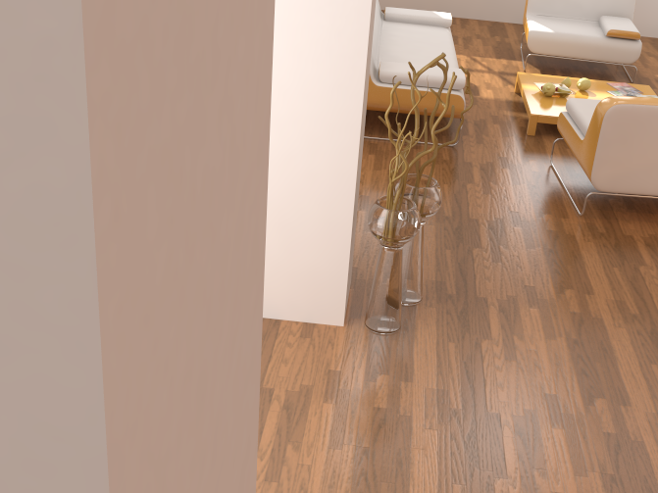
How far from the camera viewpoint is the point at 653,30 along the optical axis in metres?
8.55

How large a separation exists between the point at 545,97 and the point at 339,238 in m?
3.18

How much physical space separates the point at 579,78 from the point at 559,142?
3.59ft

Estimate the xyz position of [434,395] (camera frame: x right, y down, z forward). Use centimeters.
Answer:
(38, 53, 312)

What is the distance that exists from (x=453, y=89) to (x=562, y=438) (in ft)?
9.30

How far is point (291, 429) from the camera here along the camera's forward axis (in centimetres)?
291

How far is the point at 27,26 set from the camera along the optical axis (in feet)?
1.17

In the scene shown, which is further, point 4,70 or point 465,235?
point 465,235

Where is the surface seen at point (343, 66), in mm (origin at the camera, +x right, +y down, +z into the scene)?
(51, -626, 3001)

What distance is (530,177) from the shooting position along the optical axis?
5017mm

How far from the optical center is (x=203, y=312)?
663mm

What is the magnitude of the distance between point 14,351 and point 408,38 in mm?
6084

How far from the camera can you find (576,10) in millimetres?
7316

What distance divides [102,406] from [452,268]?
11.8ft

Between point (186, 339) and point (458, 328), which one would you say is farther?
point (458, 328)

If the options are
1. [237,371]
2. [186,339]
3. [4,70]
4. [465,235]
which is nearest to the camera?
[4,70]

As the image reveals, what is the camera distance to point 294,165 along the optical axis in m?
3.19

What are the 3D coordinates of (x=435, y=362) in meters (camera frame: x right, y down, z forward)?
(0.41, 0.44, 3.31)

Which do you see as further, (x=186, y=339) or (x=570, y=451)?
(x=570, y=451)

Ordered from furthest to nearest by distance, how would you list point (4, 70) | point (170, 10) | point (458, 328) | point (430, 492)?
point (458, 328) > point (430, 492) > point (170, 10) > point (4, 70)

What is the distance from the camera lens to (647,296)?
3.86 meters

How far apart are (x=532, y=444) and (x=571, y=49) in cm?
474

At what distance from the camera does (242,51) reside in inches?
27.6
